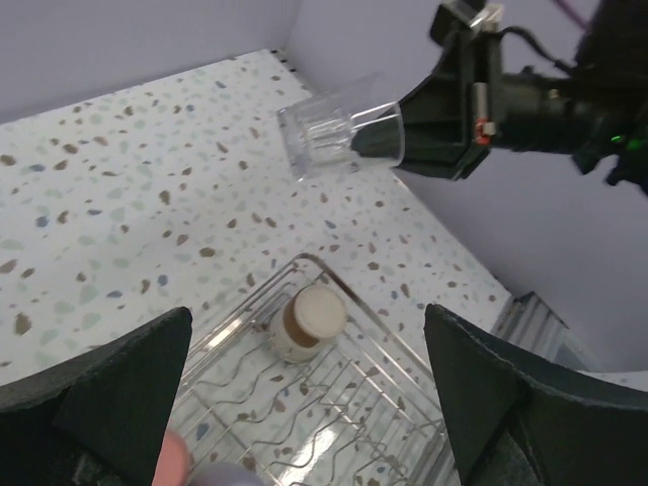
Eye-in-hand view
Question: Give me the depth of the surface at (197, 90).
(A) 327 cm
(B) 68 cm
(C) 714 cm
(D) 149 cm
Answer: B

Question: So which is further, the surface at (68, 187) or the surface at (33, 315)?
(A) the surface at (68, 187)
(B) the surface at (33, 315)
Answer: A

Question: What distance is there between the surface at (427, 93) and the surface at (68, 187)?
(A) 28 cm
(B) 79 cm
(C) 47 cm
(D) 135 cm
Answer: C

